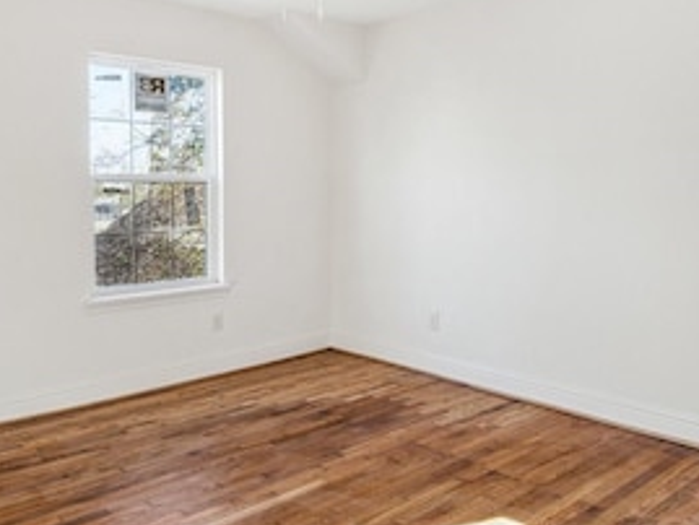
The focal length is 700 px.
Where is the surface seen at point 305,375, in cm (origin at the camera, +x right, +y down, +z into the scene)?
(-30, 77, 494)

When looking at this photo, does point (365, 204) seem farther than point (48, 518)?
Yes

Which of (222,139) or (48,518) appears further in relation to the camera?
(222,139)

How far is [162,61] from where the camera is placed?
178 inches

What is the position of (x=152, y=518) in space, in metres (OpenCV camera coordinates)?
(-0.78, 1.00, 2.88)

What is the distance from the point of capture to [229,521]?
112 inches

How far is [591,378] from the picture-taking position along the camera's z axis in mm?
3990

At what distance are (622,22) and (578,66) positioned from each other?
34cm

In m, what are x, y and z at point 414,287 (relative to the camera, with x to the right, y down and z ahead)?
(0.47, 0.16, 5.03)

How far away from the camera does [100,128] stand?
4.36m

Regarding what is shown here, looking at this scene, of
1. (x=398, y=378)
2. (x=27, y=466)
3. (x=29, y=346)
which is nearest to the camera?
(x=27, y=466)

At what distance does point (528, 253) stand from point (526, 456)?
1.30 m

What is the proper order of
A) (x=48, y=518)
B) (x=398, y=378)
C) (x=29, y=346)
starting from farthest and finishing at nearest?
(x=398, y=378), (x=29, y=346), (x=48, y=518)

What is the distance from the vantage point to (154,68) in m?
4.57

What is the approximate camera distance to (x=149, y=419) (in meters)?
4.07

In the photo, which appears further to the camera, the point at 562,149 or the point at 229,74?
the point at 229,74

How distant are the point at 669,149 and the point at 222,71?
9.69 feet

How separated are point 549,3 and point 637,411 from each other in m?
2.36

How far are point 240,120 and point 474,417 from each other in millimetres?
2584

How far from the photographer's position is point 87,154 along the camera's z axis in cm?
424

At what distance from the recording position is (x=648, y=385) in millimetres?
3735

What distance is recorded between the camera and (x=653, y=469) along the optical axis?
3283mm

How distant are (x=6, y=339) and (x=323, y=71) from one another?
113 inches
